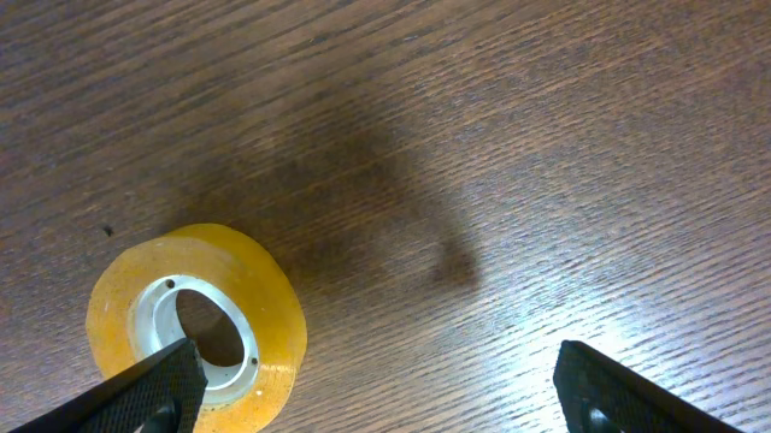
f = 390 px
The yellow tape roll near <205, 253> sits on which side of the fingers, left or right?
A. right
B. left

B

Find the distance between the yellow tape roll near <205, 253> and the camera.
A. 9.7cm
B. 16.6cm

A

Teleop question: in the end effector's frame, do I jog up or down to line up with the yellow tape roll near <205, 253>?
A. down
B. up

B

